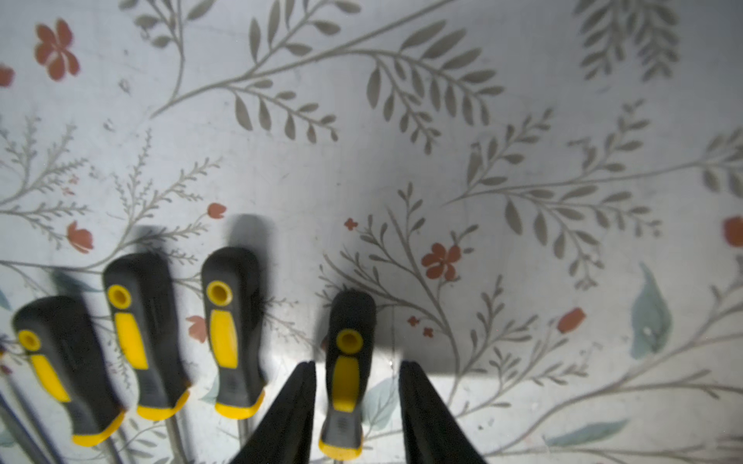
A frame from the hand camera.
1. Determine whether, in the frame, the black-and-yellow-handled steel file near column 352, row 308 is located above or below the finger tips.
The black-and-yellow-handled steel file near column 352, row 308 appears above the finger tips in the frame.
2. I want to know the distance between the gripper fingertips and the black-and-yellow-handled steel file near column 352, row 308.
0.03 m away.
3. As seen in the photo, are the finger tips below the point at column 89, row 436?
No.
